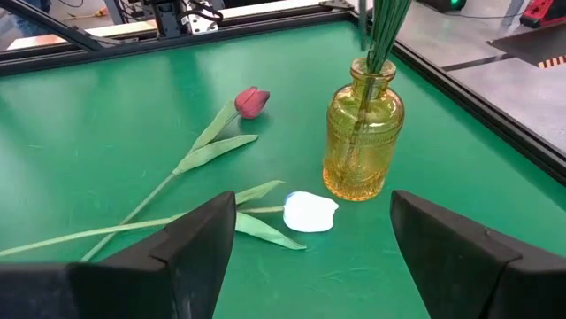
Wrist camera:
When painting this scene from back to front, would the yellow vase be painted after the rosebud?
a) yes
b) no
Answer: a) yes
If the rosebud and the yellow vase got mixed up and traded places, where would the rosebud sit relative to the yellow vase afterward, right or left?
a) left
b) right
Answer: b) right
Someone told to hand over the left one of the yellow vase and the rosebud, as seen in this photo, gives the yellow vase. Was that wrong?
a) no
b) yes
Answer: b) yes
